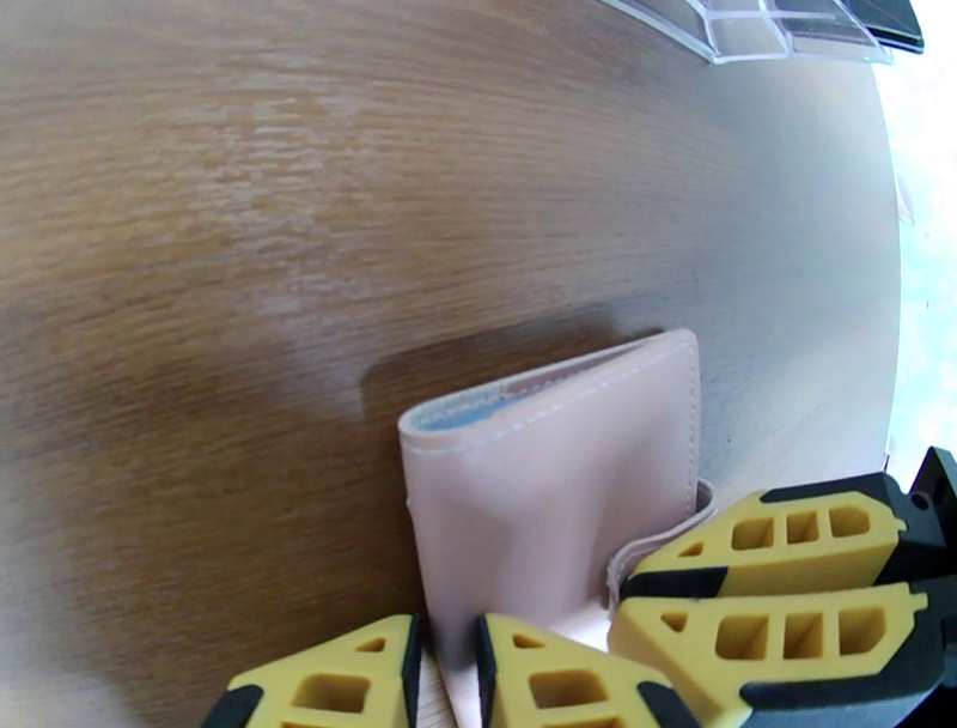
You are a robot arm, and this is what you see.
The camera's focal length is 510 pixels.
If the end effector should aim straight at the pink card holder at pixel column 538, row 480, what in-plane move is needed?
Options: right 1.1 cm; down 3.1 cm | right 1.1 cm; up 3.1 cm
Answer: right 1.1 cm; up 3.1 cm
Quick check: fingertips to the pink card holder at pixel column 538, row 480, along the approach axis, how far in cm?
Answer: 0.8 cm
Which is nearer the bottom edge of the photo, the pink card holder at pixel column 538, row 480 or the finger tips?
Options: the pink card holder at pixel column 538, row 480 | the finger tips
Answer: the finger tips
